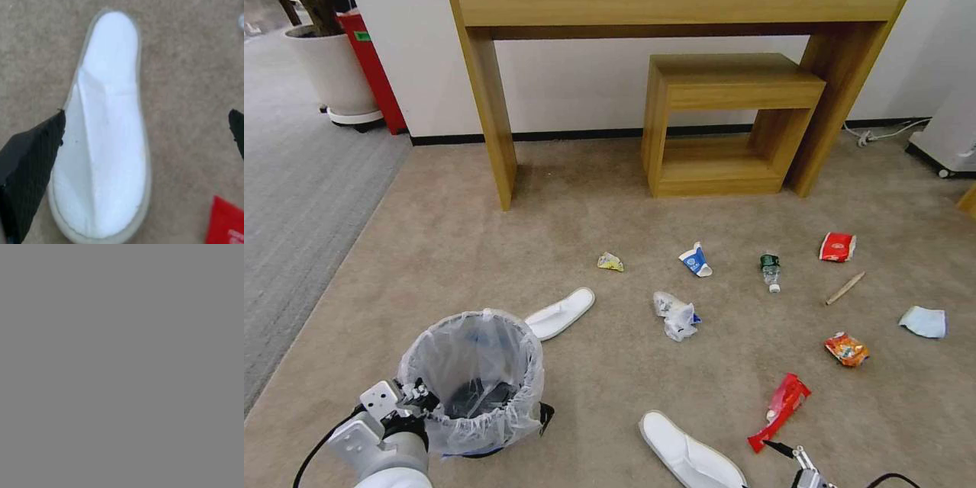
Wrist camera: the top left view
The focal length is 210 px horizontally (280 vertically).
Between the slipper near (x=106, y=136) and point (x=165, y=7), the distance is 261mm.
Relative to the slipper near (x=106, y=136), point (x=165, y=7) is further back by 164mm.
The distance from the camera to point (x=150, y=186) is 205mm.
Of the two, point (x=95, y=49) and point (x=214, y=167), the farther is point (x=95, y=49).
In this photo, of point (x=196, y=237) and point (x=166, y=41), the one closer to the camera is point (x=196, y=237).
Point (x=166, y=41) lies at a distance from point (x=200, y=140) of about 149mm.
